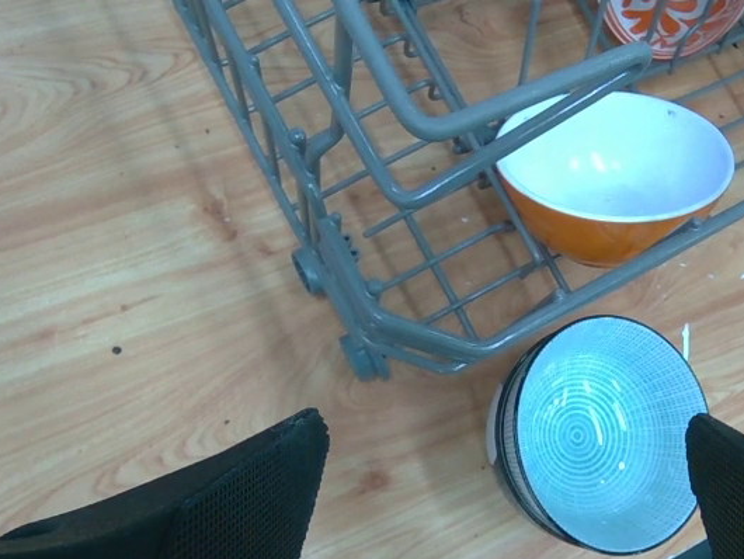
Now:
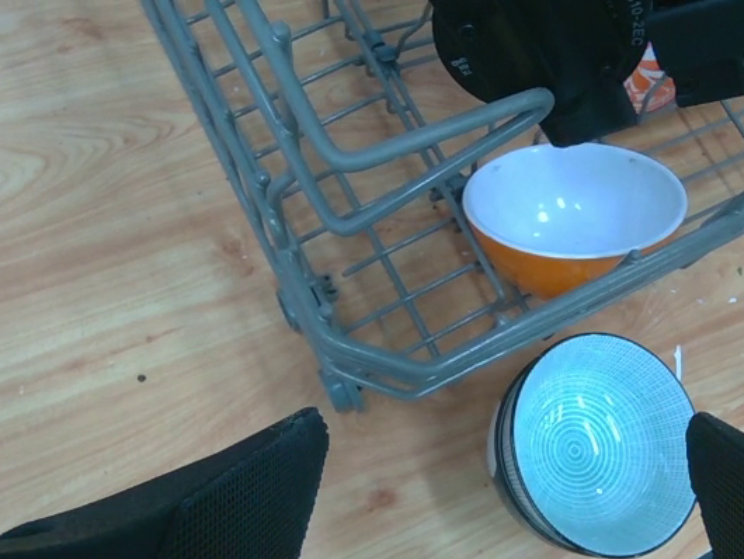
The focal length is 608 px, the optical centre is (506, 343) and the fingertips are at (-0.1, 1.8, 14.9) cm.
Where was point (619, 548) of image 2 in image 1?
[619, 543]
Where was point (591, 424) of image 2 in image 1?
[596, 409]
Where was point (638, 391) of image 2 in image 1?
[645, 375]
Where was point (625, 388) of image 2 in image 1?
[632, 372]
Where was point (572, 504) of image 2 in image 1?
[572, 492]
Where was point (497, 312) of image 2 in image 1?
[527, 275]
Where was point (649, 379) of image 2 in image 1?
[658, 364]
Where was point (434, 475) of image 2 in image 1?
[430, 457]
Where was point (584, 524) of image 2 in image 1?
[584, 514]
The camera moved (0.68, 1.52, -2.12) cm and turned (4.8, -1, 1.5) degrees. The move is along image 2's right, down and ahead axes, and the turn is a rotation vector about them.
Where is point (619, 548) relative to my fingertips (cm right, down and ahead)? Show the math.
Match in image 1: (619, 543)
Lens distortion: small
Corrected for the turn = (619, 543) rotated by (-4.8, 1, -1.5) degrees = (640, 599)
Parallax in y = 599 - 548 = 51 px
Pixels from centre = 599 - 343 = 256 px
Depth = (focal length * move down - pixels from centre * move ahead) / parallax = (608 * 1.52 - 256 * (-2.12)) / 51 = (924.16 - (-542.72)) / 51 = 1466.88 / 51 = 28.8 cm
Right of the camera = (x - centre x) * depth / focal length = (619 - 506) * 28.8 / 608 = 5.4 cm
Down from the camera = (y - centre y) * depth / focal length = (548 - 343) * 28.8 / 608 = 9.7 cm
From the fingertips = (right, down, depth) - fingertips = (5.4, 9.7, 28.8) - (-0.1, 1.8, 14.9) = (5.5, 7.9, 13.9) cm
Between the fingers? no
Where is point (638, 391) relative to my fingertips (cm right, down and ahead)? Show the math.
Match in image 1: (645, 375)
Lens distortion: small
Corrected for the turn = (645, 375) rotated by (-4.8, 1, -1.5) degrees = (659, 423)
Parallax in y = 423 - 391 = 32 px
Pixels from centre = 423 - 343 = 80 px
Depth = (focal length * move down - pixels from centre * move ahead) / parallax = (608 * 1.52 - 80 * (-2.12)) / 32 = (924.16 - (-169.6)) / 32 = 1093.76 / 32 = 34.2 cm
Right of the camera = (x - centre x) * depth / focal length = (638 - 506) * 34.2 / 608 = 7.4 cm
Down from the camera = (y - centre y) * depth / focal length = (391 - 343) * 34.2 / 608 = 2.7 cm
From the fingertips = (right, down, depth) - fingertips = (7.4, 2.7, 34.2) - (-0.1, 1.8, 14.9) = (7.5, 0.9, 19.3) cm
Between the fingers? no
